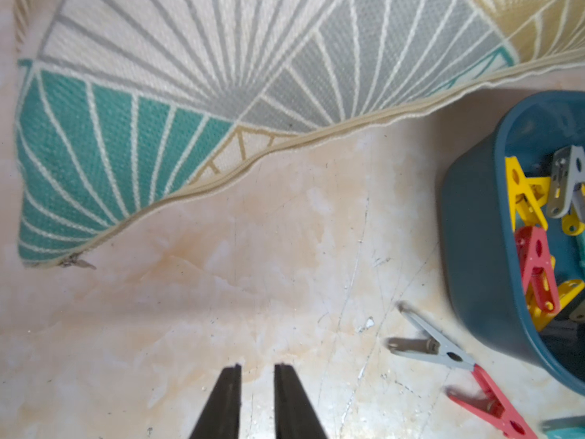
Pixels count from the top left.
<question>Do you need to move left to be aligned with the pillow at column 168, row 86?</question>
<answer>Yes</answer>
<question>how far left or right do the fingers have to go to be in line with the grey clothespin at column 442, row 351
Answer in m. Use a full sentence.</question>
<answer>Measured left/right from the fingertips, the grey clothespin at column 442, row 351 sits 0.130 m right.</answer>
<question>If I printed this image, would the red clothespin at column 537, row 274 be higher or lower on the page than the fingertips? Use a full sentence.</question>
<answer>The red clothespin at column 537, row 274 is higher in the image.</answer>
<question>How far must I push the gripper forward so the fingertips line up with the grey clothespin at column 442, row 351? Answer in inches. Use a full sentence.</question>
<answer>The gripper's remaining advance to be level with the grey clothespin at column 442, row 351 is 2.6 in.</answer>
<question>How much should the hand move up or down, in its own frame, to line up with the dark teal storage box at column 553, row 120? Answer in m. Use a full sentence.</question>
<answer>The TCP, moving up or down in the end effector's frame to center on the dark teal storage box at column 553, row 120, needs to go 0.069 m up.</answer>
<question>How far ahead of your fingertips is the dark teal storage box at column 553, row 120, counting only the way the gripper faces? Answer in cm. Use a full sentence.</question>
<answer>Along the gripper's pointing direction, the dark teal storage box at column 553, row 120 lies ahead of the fingertips by 12.8 cm.</answer>
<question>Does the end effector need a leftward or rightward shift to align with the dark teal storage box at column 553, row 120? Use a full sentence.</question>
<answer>To grasp the dark teal storage box at column 553, row 120, the jaws have to slide right.</answer>
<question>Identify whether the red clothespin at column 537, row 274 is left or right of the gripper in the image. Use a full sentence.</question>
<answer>To line up with the red clothespin at column 537, row 274, the gripper must shift right.</answer>
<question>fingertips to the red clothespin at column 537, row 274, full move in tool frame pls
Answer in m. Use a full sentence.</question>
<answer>The TCP reaches the red clothespin at column 537, row 274 after a tool-frame translation of 0.201 m right, 0.023 m down and 0.092 m forward.</answer>
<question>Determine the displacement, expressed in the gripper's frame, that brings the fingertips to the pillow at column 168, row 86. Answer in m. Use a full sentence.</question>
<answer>The fingertips will meet the pillow at column 168, row 86 after a gripper-frame move of 0.030 m left, 0.088 m up and 0.040 m forward.</answer>
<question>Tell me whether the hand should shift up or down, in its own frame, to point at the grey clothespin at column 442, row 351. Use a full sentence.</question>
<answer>In the end effector's frame, pointing straight at the grey clothespin at column 442, row 351 requires the gripper to move down.</answer>
